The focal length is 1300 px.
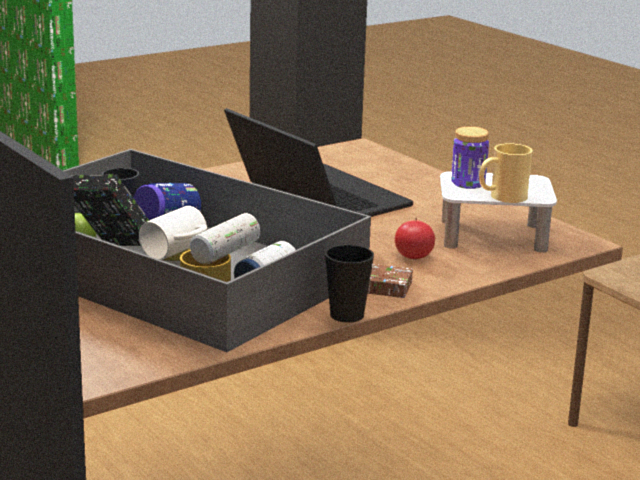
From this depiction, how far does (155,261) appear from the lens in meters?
2.134

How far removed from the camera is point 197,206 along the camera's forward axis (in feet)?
8.280

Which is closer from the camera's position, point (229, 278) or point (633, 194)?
point (229, 278)

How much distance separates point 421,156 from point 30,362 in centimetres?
396.4

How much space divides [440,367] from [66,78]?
7.477 ft

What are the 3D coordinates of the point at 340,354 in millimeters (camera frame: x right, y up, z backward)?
(63, -349, -3974)

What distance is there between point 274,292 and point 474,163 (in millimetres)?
578

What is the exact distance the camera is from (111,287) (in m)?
2.219

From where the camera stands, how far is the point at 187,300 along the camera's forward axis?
211.4cm

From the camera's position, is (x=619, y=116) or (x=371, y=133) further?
(x=619, y=116)

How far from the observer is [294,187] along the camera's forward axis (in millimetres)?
2697

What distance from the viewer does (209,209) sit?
258.4cm

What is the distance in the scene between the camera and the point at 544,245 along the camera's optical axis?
2528mm

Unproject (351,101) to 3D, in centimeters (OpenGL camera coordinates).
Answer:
(9.5, 41.9, -393.8)

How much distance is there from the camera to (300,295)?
2226 mm

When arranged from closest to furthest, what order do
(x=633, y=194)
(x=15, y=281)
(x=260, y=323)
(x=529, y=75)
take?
(x=15, y=281) < (x=260, y=323) < (x=633, y=194) < (x=529, y=75)

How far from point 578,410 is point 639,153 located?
263.9 cm

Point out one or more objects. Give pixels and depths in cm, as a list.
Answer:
- laptop [305, 169]: 261.1 cm
- jar [469, 157]: 252.8 cm
